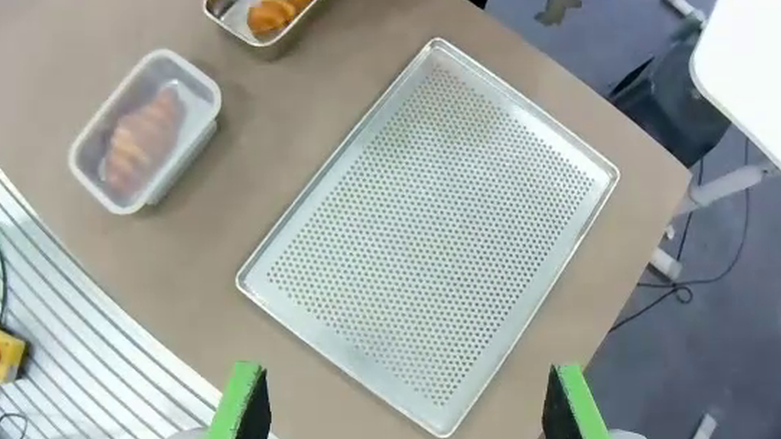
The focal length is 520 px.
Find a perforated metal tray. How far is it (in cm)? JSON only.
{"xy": [413, 262], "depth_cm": 61.0}
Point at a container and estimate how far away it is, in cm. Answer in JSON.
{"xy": [153, 124], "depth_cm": 57.9}
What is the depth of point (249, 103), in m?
0.629
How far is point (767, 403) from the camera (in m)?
1.512
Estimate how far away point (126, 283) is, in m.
0.572
